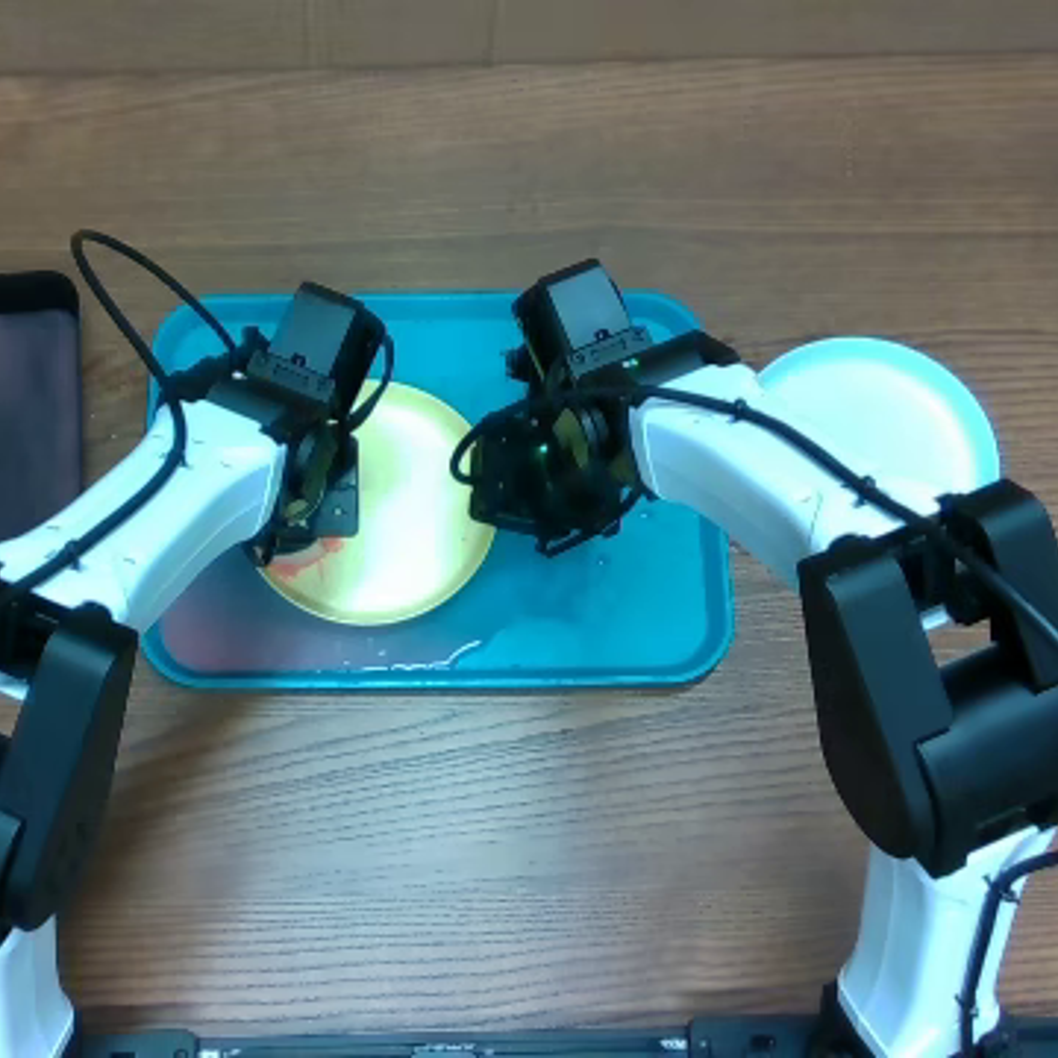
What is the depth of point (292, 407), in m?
0.655
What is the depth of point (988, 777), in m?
0.501
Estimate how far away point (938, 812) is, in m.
0.501
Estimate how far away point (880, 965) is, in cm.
63.8
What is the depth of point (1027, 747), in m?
0.502
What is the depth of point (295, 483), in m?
0.687
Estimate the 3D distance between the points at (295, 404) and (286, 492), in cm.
4.7
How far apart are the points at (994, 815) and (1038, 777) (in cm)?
2.2
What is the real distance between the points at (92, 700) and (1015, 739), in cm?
34.1
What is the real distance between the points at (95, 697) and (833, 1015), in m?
0.461
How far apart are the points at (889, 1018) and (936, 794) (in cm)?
20.8
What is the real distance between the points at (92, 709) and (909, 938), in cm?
37.8
